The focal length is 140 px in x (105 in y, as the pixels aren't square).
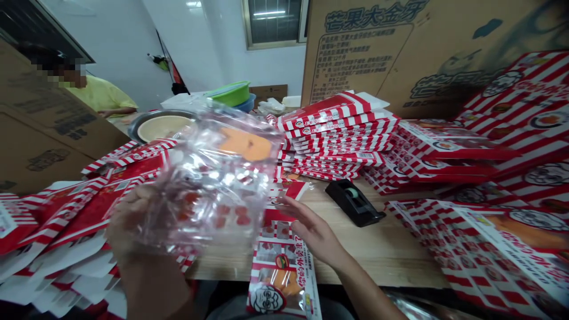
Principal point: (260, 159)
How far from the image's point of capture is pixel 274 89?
1.799 metres

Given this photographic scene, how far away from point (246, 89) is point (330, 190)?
794 millimetres

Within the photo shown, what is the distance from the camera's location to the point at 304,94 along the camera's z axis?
389 mm

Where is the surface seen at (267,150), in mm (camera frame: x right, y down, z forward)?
(11, -18, 219)

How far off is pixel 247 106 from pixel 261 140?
0.736 meters

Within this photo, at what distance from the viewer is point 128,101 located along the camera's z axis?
1198 mm

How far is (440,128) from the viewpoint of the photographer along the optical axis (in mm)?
349

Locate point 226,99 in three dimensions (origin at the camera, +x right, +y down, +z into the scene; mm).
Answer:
(-183, -417, 738)

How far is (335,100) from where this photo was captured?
13.69 inches

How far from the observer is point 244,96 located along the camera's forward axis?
0.788 metres

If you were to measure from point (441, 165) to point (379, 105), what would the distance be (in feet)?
0.767

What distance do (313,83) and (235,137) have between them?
0.321 m

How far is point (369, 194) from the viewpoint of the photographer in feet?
1.444

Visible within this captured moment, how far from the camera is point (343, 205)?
0.400 m

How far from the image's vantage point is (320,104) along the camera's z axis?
37.7cm

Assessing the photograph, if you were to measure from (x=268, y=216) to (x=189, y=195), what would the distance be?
0.868 feet

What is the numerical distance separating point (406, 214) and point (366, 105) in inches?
15.24

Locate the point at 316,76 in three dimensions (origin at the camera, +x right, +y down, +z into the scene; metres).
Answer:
(0.140, -0.274, 0.349)
